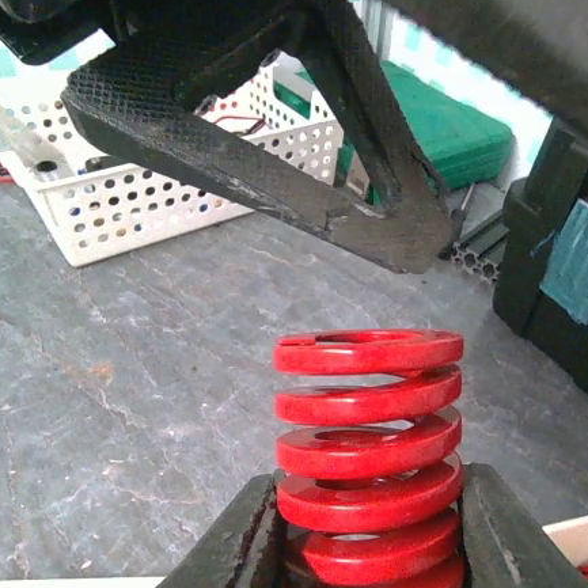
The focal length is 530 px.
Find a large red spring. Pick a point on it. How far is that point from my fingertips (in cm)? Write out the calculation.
Where the fingertips would meet: pixel (359, 497), depth ≈ 9.6 cm
Large red spring: pixel (368, 493), depth ≈ 7.8 cm
Ahead = object depth - fingertip depth = 7.8 - 9.6 = -1.8 cm
Right of the fingertips ≈ 0.1 cm
Down from the fingertips ≈ -0.7 cm
Distance = sqrt(ahead^2 + right^2 + down^2) = sqrt((-1.8)^2 + 0.1^2 + (-0.7)^2) = 1.9 cm
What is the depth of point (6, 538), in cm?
27.7
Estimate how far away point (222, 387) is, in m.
0.361
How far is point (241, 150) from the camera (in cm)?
12.1
